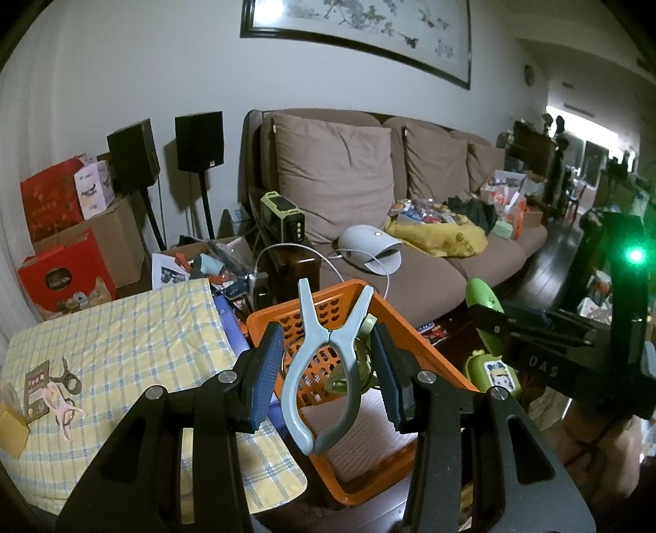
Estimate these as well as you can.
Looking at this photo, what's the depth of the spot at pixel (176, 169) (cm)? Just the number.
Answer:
90.7
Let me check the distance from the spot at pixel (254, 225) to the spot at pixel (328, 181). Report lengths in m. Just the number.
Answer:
0.322
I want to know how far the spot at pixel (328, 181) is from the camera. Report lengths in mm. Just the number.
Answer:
907
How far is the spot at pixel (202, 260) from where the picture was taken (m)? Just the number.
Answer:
0.718
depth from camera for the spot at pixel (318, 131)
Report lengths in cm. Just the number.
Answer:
89.3
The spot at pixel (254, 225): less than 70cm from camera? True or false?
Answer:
false
